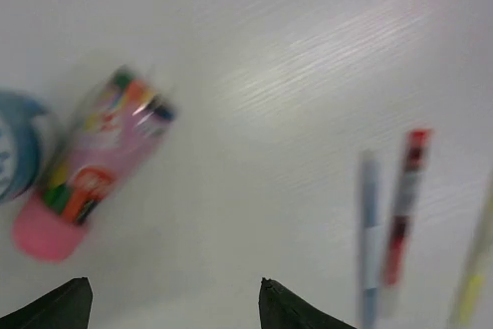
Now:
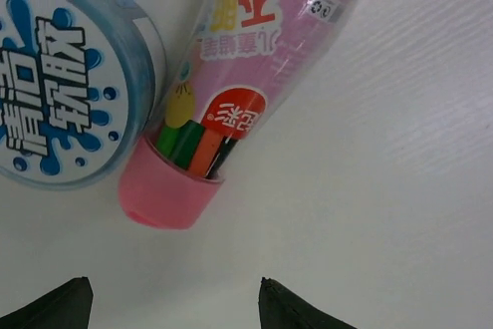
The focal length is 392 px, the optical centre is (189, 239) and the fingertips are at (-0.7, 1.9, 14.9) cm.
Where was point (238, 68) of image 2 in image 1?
[96, 155]
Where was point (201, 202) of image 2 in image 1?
[74, 242]
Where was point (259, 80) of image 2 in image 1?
[107, 164]
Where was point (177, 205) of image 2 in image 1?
[56, 243]
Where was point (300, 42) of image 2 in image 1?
[134, 145]
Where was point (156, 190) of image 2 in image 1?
[38, 231]
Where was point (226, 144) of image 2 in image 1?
[93, 201]
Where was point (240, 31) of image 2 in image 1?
[98, 133]
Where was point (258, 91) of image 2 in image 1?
[107, 170]
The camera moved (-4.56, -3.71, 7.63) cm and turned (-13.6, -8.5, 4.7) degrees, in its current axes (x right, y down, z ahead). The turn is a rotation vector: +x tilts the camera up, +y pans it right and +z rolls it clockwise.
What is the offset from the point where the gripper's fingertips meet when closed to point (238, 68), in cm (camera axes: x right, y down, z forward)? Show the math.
Match in image 1: (96, 155)
Lens distortion: small
Without the rotation = (96, 155) rotated by (13.6, 8.5, -4.7) degrees = (140, 60)
Parallax in x = 140 - 238 = -98 px
Pixels from centre = 140 - 189 = -49 px
Depth = (focal length · move right - pixels from centre · move ahead) / parallax = (392 · (-4.56) - (-49) · 7.63) / (-98) = (-1787.52 - (-373.87)) / (-98) = -1413.65 / (-98) = 14.4 cm
Right of the camera = (x - centre x) · depth / focal length = (238 - 189) · 14.4 / 392 = 1.8 cm
Down from the camera = (y - centre y) · depth / focal length = (68 - 239) · 14.4 / 392 = -6.3 cm
From the fingertips = (right, down, depth) - fingertips = (1.8, -6.3, 14.4) - (-0.7, 1.9, 14.9) = (2.5, -8.2, -0.5) cm
Between the fingers? no
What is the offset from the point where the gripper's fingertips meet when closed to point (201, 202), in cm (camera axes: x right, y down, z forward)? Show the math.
Match in image 1: (74, 242)
Lens distortion: small
Without the rotation = (74, 242) rotated by (13.6, 8.5, -4.7) degrees = (130, 156)
Parallax in x = 130 - 201 = -71 px
Pixels from centre = 130 - 189 = -59 px
Depth = (focal length · move right - pixels from centre · move ahead) / parallax = (392 · (-4.56) - (-59) · 7.63) / (-71) = (-1787.52 - (-450.17)) / (-71) = -1337.35 / (-71) = 18.8 cm
Right of the camera = (x - centre x) · depth / focal length = (201 - 189) · 18.8 / 392 = 0.6 cm
Down from the camera = (y - centre y) · depth / focal length = (202 - 239) · 18.8 / 392 = -1.8 cm
From the fingertips = (right, down, depth) - fingertips = (0.6, -1.8, 18.8) - (-0.7, 1.9, 14.9) = (1.3, -3.7, 3.9) cm
Between the fingers? no
